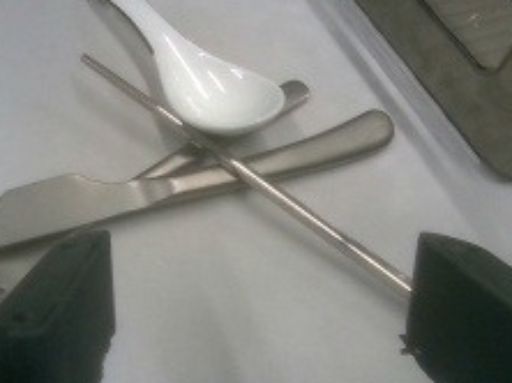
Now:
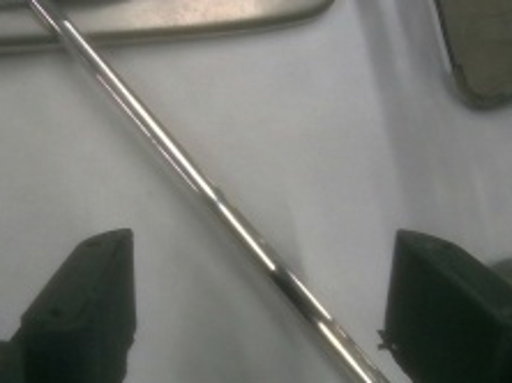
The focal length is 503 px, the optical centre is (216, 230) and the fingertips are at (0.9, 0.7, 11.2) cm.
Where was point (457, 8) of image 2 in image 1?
[469, 126]
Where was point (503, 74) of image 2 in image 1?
out of view
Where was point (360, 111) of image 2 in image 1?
[433, 197]
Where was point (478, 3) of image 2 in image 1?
[481, 120]
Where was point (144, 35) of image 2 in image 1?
[287, 172]
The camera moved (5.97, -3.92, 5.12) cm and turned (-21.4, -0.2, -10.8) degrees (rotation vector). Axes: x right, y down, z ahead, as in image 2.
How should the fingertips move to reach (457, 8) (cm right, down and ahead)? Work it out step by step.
Same point in image 1: (469, 126)
Lens distortion: small
With the camera's turn undone = (469, 126) rotated by (21.4, 0.2, 10.8) degrees = (545, -35)
Disparity in x = 545 - 457 = 88 px
Pixels from centre = 545 - 216 = 329 px
Depth = (focal length · move right - pixels from centre · move ahead) / disparity = (503 · 5.97 - 329 · 5.12) / 88 = (3002.91 - 1684.48) / 88 = 1318.43 / 88 = 15.0 cm
Right of the camera = (x - centre x) · depth / focal length = (457 - 216) · 15.0 / 503 = 7.2 cm
Down from the camera = (y - centre y) · depth / focal length = (8 - 230) · 15.0 / 503 = -6.6 cm
Offset = (right, down, depth) - fingertips = (7.2, -6.6, 15.0) - (0.9, 0.7, 11.2) = (6.3, -7.3, 3.8) cm
Between the fingers? no
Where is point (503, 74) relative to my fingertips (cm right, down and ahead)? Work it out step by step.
Same point in image 1: out of view, so can't triangulate
Estimated depth ≈ 13.2 cm
Right of the camera = (x - centre x) · depth / focal length = (503 - 216) · 13.2 / 503 = 7.5 cm
Down from the camera = (y - centre y) · depth / focal length = (74 - 230) · 13.2 / 503 = -4.1 cm
Offset = (right, down, depth) - fingertips = (7.5, -4.1, 13.2) - (0.9, 0.7, 11.2) = (6.6, -4.8, 2.0) cm
Between the fingers? no
